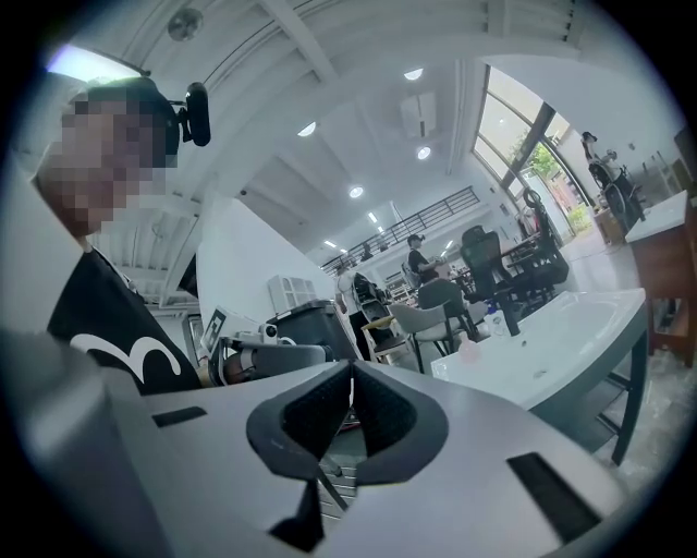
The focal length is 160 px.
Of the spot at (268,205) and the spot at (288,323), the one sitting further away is the spot at (268,205).
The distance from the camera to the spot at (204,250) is 1.14m.
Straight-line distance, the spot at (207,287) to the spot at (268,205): 5.42m.
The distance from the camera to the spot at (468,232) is 1.49m.
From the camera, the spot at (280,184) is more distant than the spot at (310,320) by 3.74m.
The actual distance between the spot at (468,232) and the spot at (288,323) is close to 1.96m.
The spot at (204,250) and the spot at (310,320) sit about 1.13m from each other.
